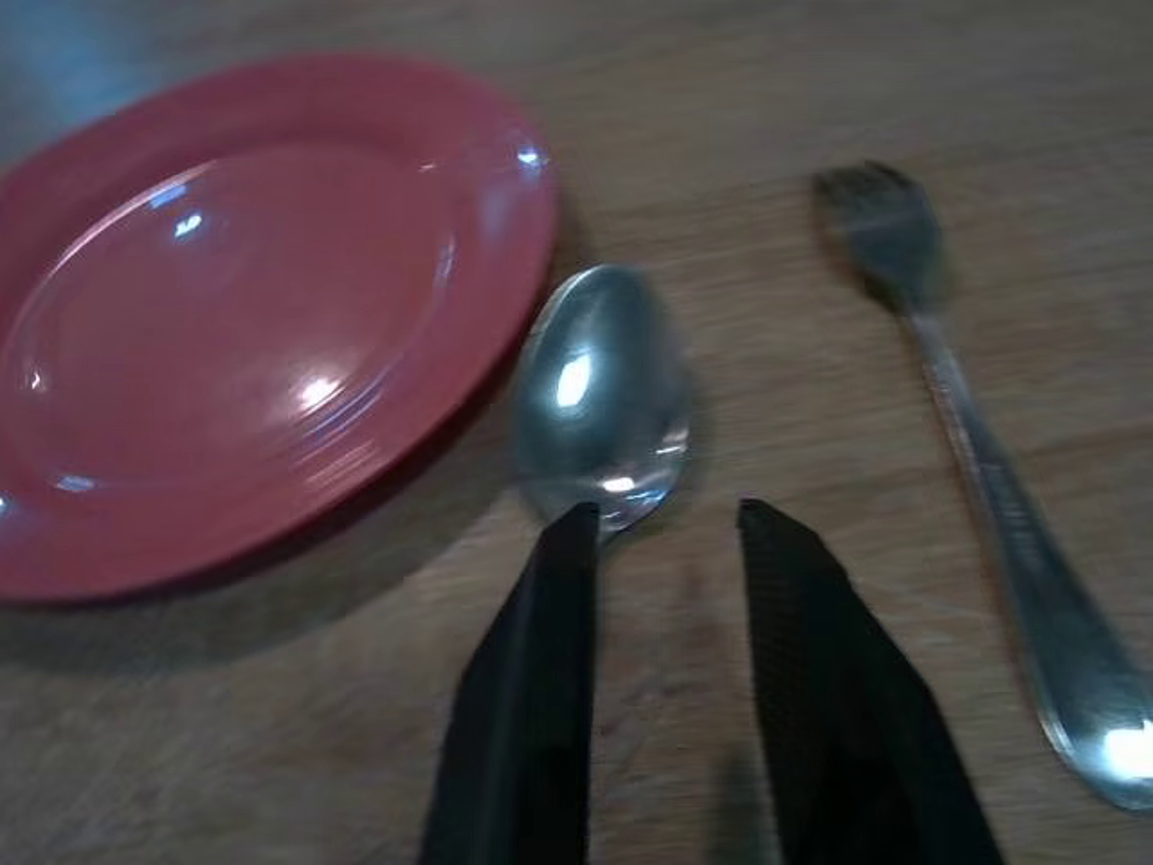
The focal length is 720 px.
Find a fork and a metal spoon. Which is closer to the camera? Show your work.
Fork: pixel (1090, 694), depth ~ 12.3 cm
Metal spoon: pixel (602, 382), depth ~ 14.8 cm
Comparison: 12.3 < 14.8
Closer to the camera: fork
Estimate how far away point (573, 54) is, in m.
0.261
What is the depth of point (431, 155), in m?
0.215
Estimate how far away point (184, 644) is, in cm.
15.0
